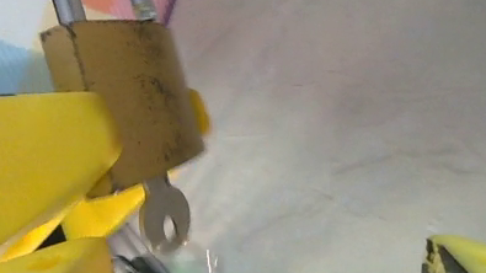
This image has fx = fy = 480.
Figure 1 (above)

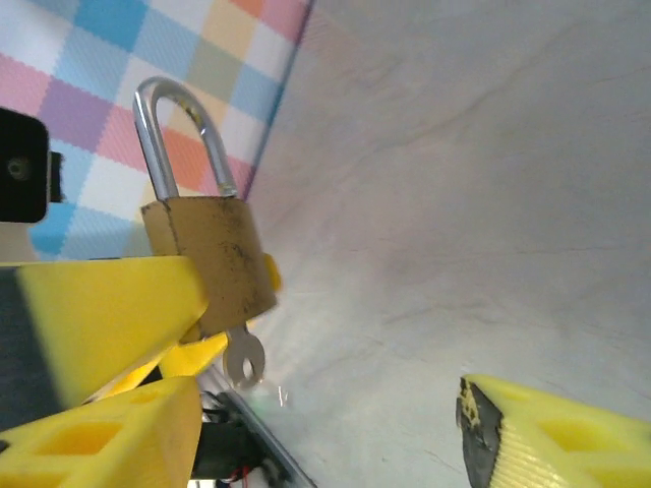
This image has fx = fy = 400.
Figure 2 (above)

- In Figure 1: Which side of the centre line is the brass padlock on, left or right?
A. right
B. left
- B.
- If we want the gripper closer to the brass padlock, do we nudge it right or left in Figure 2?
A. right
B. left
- B.
